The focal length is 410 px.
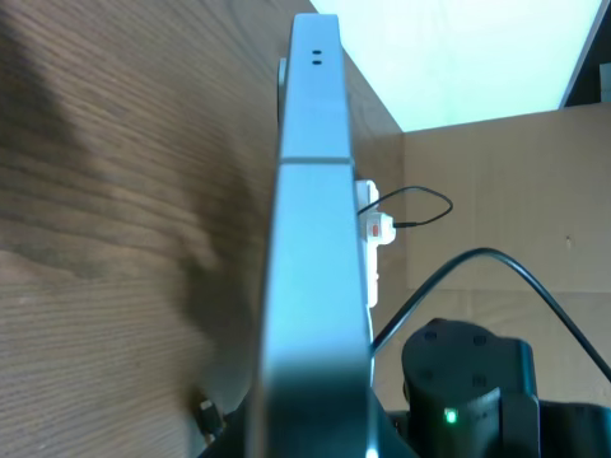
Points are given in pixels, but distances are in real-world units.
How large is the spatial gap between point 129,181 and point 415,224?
2.844ft

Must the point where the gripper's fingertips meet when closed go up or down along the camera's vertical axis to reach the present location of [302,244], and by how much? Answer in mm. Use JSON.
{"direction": "up", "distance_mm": 31}

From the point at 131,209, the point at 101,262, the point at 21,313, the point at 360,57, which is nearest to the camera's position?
the point at 21,313

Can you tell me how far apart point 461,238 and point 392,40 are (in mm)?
543

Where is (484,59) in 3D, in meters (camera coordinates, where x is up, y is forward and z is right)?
(0.294, 0.711, 0.310)

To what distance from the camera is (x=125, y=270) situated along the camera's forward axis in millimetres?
258

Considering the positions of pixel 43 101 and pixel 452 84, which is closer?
pixel 43 101

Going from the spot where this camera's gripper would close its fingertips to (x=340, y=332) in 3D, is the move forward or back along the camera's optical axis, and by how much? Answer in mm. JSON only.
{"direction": "back", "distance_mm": 28}

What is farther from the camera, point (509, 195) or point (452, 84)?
point (509, 195)

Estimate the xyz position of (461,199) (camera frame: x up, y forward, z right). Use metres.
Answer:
(0.074, 1.015, 0.384)

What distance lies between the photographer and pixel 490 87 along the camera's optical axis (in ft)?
2.690

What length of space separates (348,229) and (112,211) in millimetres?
210

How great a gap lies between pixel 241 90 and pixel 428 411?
31.0cm

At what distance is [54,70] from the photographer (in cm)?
21.8

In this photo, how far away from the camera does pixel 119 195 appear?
0.835ft

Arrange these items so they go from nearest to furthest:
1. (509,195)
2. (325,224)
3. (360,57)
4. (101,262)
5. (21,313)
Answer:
(325,224) → (21,313) → (101,262) → (360,57) → (509,195)

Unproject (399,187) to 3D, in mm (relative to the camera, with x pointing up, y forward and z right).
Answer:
(101, 1007, 228)

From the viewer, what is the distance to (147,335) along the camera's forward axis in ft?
0.889

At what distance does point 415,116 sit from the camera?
98.3 cm

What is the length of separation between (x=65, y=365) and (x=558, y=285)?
974 millimetres

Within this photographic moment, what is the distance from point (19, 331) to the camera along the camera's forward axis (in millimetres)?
199

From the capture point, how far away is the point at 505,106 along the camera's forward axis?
91.6cm

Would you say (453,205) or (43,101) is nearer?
(43,101)

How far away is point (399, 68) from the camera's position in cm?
74.2

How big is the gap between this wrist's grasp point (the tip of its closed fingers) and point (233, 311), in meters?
0.277

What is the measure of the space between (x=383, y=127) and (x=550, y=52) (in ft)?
1.074

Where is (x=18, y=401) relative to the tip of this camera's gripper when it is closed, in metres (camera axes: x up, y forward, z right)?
(-0.049, 0.101, -0.137)
